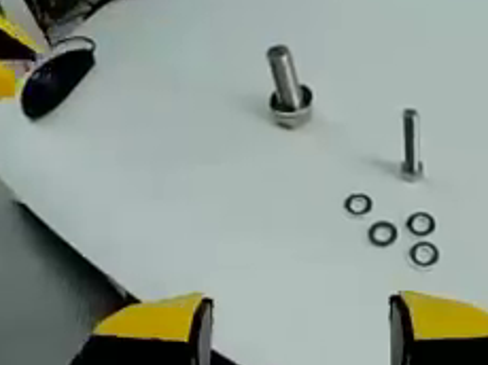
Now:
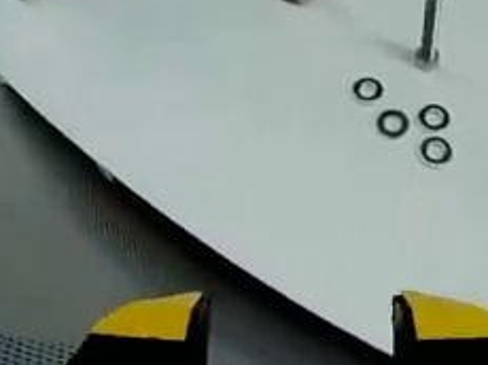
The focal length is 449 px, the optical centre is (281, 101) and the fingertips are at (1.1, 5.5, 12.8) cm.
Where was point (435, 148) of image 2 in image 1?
[423, 252]
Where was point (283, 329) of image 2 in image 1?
out of view
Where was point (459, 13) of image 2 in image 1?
[439, 124]
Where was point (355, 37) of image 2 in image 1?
[344, 156]
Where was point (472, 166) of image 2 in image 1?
[459, 264]
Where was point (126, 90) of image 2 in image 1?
[135, 212]
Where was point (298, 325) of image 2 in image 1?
out of view
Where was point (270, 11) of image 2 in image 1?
[265, 136]
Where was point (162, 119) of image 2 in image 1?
[169, 239]
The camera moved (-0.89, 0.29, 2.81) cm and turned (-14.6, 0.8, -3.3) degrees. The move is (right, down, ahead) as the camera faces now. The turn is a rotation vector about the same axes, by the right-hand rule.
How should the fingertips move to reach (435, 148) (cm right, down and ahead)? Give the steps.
In image 1: (423, 252)
Lens distortion: too large to triangulate
Estimated depth ≈ 25.3 cm
Right of the camera ≈ 9.1 cm
Down from the camera ≈ 2.8 cm
Offset = (right, down, depth) - fingertips = (9.1, 2.8, 25.3) - (1.1, 5.5, 12.8) = (8.0, -2.7, 12.5) cm
If I closed now, would that point be between the fingertips? no
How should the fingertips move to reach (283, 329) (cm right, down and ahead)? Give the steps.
In image 1: out of view, so can't triangulate
Estimated depth ≈ 21.4 cm
Right of the camera ≈ 0.1 cm
Down from the camera ≈ 12.0 cm
Offset = (right, down, depth) - fingertips = (0.1, 12.0, 21.4) - (1.1, 5.5, 12.8) = (-1.0, 6.5, 8.6) cm
If I closed now, would that point be between the fingertips? no
